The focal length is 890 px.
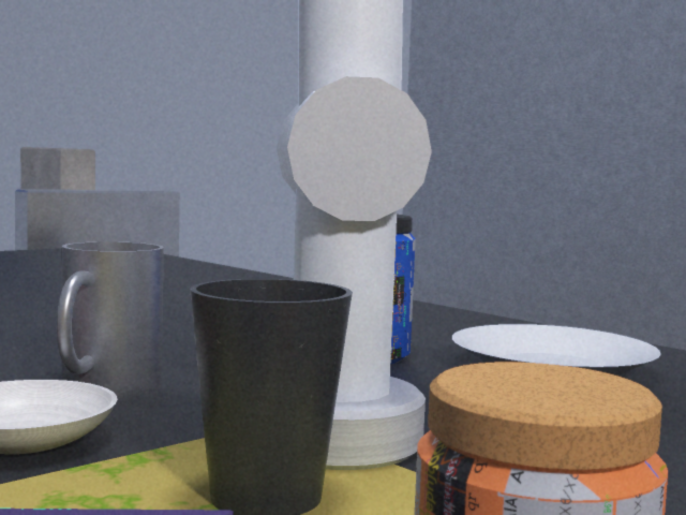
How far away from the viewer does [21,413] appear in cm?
58.1

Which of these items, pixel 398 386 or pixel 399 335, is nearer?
pixel 398 386

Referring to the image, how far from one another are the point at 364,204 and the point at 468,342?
1.117ft

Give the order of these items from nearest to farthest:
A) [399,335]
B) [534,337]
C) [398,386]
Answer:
[398,386] → [399,335] → [534,337]

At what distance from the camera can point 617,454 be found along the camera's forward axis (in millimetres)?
224

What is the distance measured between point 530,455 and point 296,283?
28.1cm

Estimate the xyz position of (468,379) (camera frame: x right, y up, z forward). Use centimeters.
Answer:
(3.7, -3.5, 25.8)

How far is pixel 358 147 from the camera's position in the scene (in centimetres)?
49.8

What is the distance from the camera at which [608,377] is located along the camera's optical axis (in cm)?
26.6

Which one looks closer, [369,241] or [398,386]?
[369,241]

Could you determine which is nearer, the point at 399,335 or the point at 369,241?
the point at 369,241

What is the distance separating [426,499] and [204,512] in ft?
0.253

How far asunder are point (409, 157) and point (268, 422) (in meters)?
0.172

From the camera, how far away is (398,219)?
0.772 metres

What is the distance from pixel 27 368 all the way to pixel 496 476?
1.916 feet

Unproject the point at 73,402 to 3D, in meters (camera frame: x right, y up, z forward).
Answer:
(-0.177, -0.095, 0.586)

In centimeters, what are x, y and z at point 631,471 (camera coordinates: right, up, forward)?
(7.5, -5.6, 23.0)

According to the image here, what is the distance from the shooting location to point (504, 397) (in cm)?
23.9

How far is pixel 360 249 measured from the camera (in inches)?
20.41

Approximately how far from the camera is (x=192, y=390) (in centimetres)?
67.9

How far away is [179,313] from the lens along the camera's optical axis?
100.3cm

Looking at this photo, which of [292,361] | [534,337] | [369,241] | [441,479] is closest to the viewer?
[441,479]

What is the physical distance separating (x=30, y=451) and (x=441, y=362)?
0.394m
